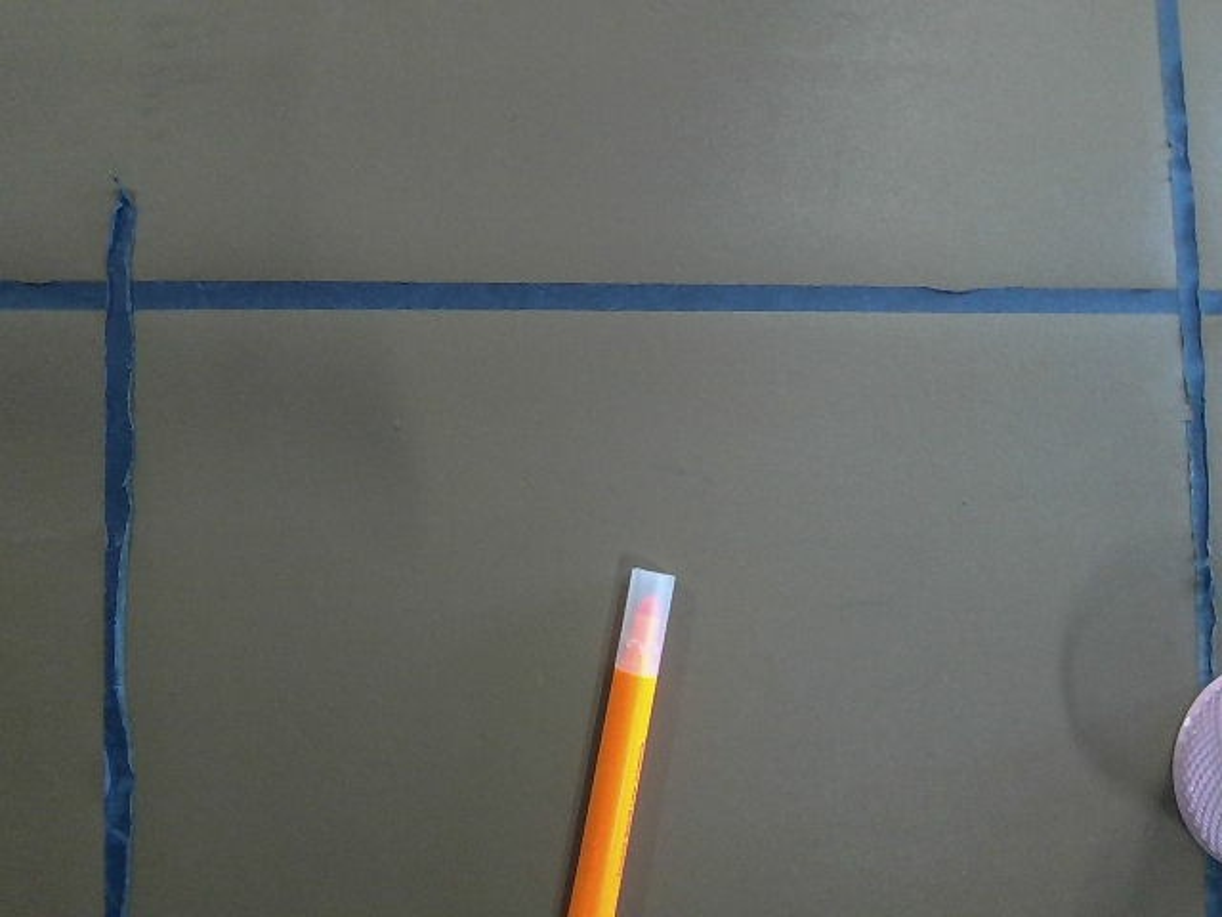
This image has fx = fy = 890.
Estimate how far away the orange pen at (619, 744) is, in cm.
31.0
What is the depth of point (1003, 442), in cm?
33.9
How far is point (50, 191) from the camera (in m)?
0.302
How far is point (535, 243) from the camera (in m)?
0.321
